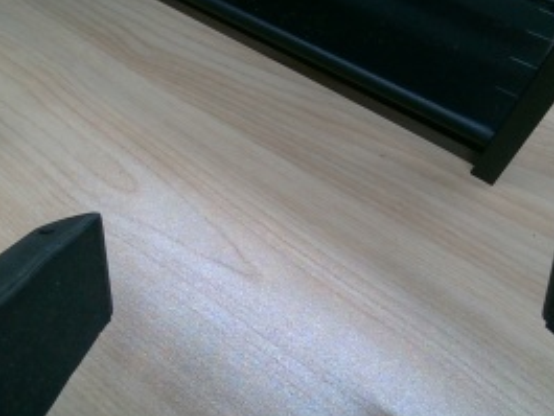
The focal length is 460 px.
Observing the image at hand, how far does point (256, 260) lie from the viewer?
7.41 inches

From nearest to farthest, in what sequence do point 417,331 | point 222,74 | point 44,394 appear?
point 44,394 → point 417,331 → point 222,74

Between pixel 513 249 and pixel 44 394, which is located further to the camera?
pixel 513 249

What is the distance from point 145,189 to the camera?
0.667ft

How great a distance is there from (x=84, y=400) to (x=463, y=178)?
20.4 cm

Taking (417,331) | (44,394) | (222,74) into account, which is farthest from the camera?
(222,74)

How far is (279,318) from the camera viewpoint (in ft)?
0.566

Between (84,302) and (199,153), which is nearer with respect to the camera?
(84,302)

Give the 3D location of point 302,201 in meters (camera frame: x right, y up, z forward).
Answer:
(0.012, 0.003, 0.214)

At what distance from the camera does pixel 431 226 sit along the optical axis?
216mm

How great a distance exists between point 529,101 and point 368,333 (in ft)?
0.443

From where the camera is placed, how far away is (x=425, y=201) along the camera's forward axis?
0.227 metres

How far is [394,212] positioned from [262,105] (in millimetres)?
96

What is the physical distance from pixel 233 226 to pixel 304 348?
2.37 inches

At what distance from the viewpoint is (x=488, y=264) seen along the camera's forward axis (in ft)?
0.677

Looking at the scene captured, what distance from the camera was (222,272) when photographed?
7.16 inches

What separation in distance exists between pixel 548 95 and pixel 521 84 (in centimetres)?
8.9

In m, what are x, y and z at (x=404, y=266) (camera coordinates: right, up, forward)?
(0.056, -0.026, 0.198)

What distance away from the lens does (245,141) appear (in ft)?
0.770

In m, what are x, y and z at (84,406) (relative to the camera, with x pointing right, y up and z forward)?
(-0.059, -0.061, 0.143)

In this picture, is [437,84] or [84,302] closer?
[84,302]

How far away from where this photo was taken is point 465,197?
234mm

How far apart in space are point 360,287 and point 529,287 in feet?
0.264
